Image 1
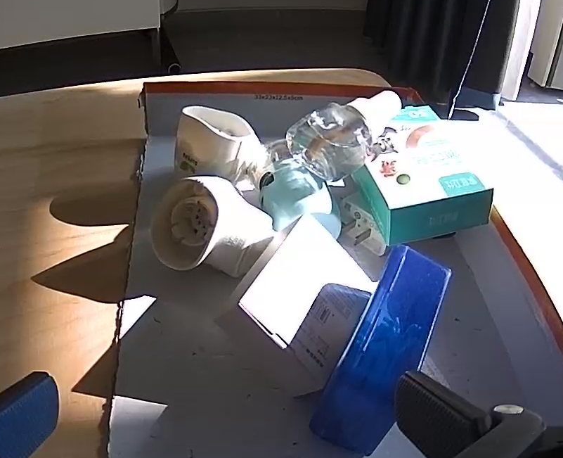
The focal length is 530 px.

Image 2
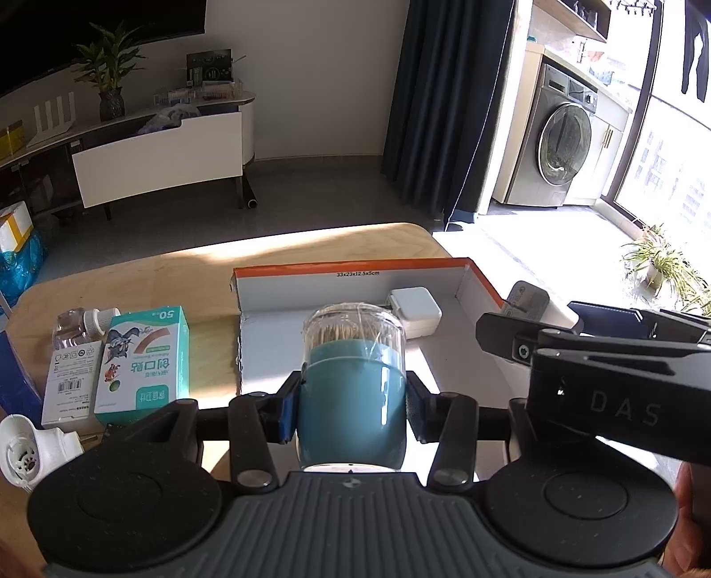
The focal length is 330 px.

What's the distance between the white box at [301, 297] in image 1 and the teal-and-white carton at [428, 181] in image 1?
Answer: Approx. 9.1 cm.
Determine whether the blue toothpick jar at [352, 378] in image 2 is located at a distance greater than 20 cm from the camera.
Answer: Nope.
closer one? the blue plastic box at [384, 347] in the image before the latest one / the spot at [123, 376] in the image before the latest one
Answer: The blue plastic box at [384, 347] in the image before the latest one.
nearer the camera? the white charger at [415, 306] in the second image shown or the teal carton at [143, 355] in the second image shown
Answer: The teal carton.
